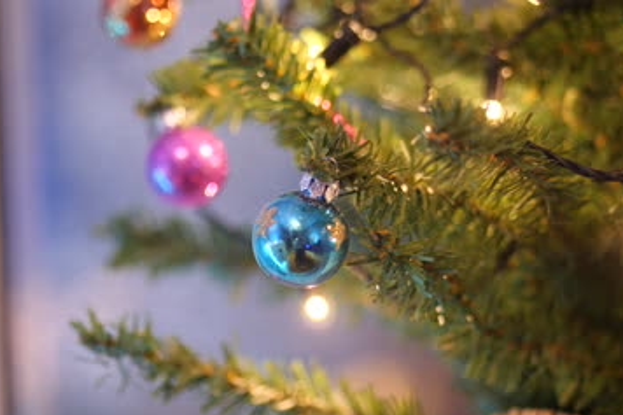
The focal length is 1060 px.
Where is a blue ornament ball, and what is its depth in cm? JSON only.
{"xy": [300, 240], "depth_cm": 29.7}
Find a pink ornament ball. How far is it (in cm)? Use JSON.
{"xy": [188, 167], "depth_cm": 39.2}
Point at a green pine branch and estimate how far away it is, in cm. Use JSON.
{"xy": [261, 389], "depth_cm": 37.1}
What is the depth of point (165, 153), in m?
0.398
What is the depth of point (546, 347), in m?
0.355
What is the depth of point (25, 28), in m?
0.497
